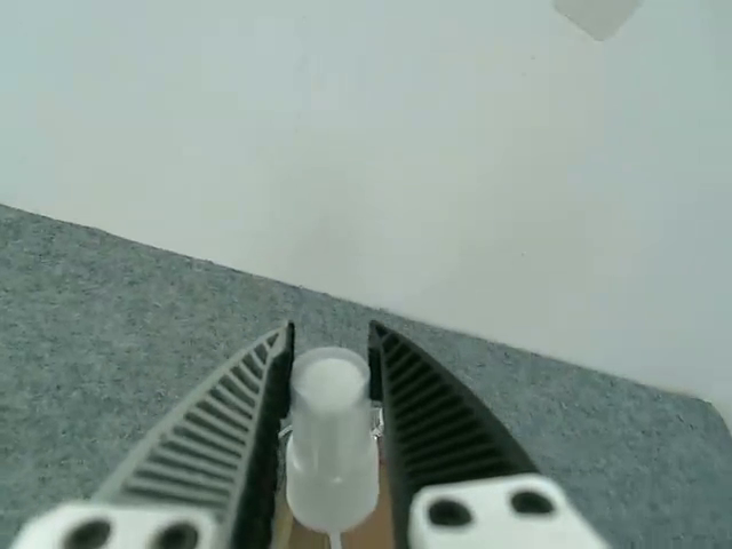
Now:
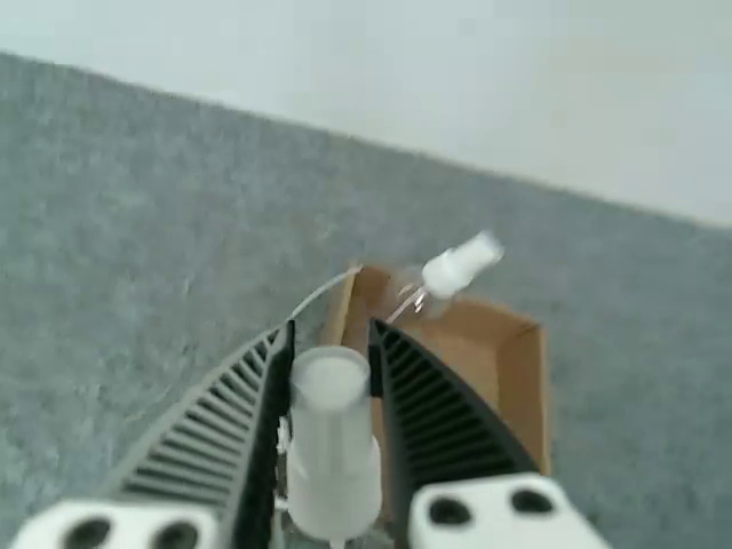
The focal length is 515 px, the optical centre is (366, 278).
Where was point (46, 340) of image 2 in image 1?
[32, 470]
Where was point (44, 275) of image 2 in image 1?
[38, 408]
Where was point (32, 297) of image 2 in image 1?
[25, 429]
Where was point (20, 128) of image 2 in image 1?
[33, 277]
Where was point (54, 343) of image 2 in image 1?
[39, 473]
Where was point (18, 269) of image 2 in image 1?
[16, 402]
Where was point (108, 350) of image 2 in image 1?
[87, 482]
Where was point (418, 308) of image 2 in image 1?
hidden
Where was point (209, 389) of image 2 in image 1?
on the gripper
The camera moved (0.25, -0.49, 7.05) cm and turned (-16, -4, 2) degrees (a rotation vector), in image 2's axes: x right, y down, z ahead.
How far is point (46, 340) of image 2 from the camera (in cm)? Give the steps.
Match in image 1: (32, 470)
Lens distortion: small
With the camera's turn undone = (32, 470) rotated by (16, 4, -2) degrees = (103, 323)
Shift in x = 103 - 46 = 57 px
Pixels from centre = 103 - 366 = -263 px
Depth = (focal length · move right - pixels from centre · move ahead) / shift = (515 · 0.25 - (-263) · 7.05) / 57 = (128.75 - (-1854.15)) / 57 = 1982.9 / 57 = 34.8 cm
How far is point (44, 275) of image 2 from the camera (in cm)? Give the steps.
Match in image 1: (38, 408)
Lens distortion: small
With the camera's turn undone = (38, 408) rotated by (16, 4, -2) degrees = (98, 269)
Shift in x = 98 - 44 = 54 px
Pixels from centre = 98 - 366 = -268 px
Depth = (focal length · move right - pixels from centre · move ahead) / shift = (515 · 0.25 - (-268) · 7.05) / 54 = (128.75 - (-1889.4)) / 54 = 2018.15 / 54 = 37.4 cm
